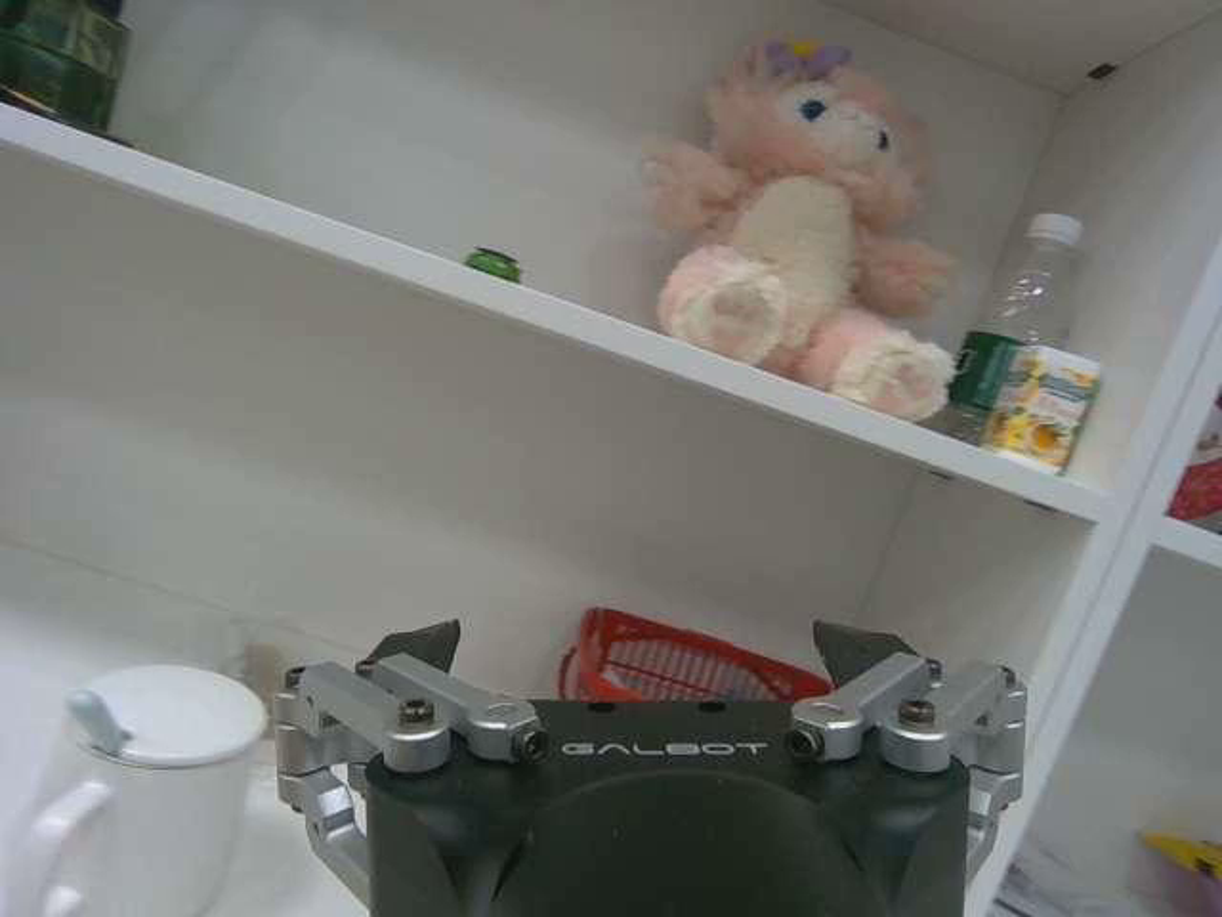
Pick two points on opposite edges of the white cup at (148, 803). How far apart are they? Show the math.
Real span: about 8.5 cm
Opposite edges: (51, 779), (238, 826)
Apparent span = sqrt((238 - 51)^2 + (826 - 779)^2) = 193 px
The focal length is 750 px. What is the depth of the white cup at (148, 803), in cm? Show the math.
Depth = focal length * real span / apparent span = 750 * 8.5 / 193 = 33.0 cm
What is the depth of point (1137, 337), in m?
0.464
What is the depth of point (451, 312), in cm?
64.7
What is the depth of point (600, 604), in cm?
68.9
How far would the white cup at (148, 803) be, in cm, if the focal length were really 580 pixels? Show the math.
Depth = focal length * real span / apparent span = 580 * 8.5 / 193 = 25.5 cm
